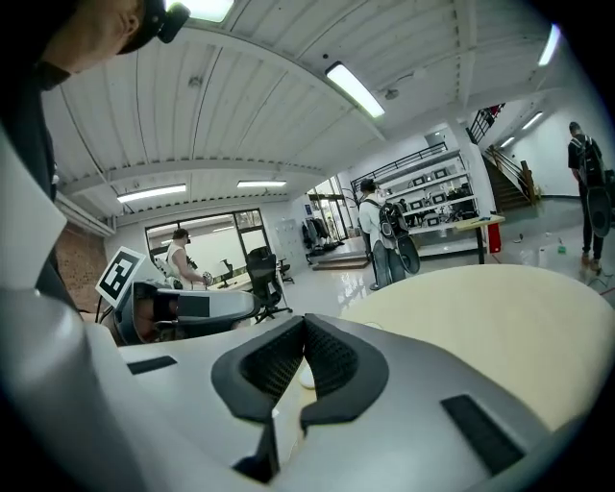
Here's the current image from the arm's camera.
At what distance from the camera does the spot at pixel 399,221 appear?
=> 1586 mm
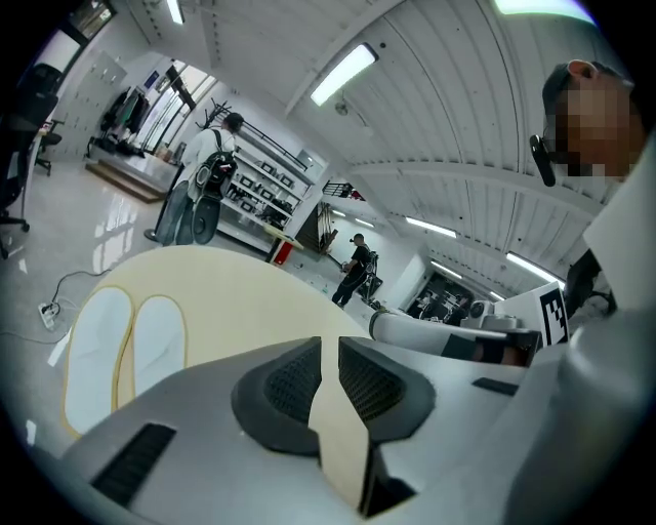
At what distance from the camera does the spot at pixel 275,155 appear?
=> 2556 mm
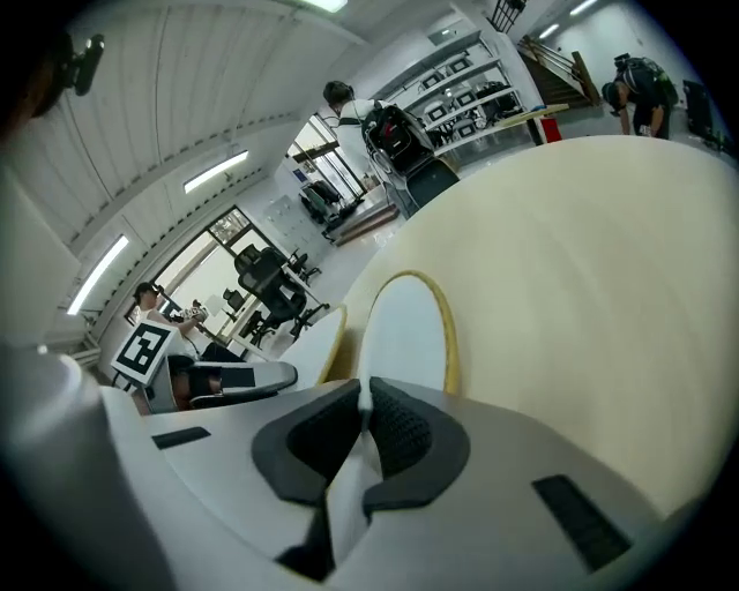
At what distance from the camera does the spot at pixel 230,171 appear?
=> 2704 mm
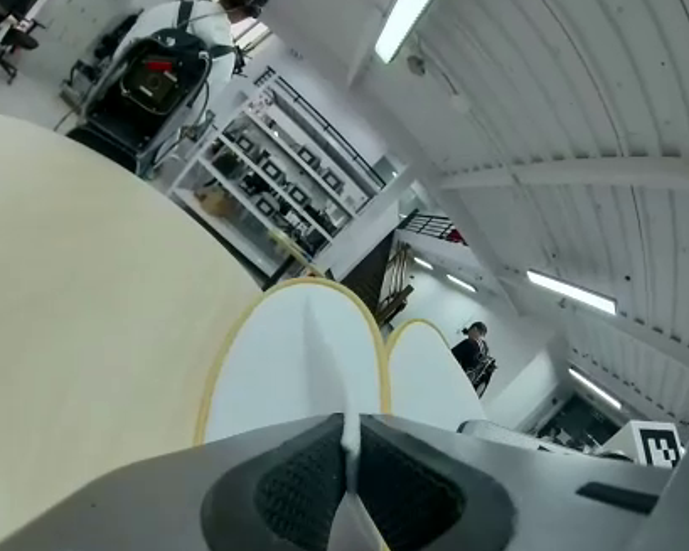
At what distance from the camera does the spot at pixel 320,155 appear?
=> 3162 mm
